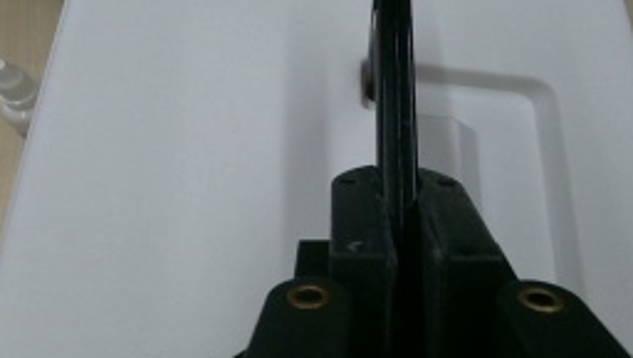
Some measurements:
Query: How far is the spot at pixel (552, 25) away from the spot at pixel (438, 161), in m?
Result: The distance is about 0.064 m.
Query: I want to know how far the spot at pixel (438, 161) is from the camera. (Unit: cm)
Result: About 15.2 cm from the camera.
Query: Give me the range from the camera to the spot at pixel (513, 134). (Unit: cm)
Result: Looks like 16.1 cm.
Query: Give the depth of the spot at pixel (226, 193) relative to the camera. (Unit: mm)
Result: About 132 mm from the camera.
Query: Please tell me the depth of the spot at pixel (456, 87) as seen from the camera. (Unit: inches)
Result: About 6.5 in.
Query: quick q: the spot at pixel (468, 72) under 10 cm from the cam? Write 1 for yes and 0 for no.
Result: 0
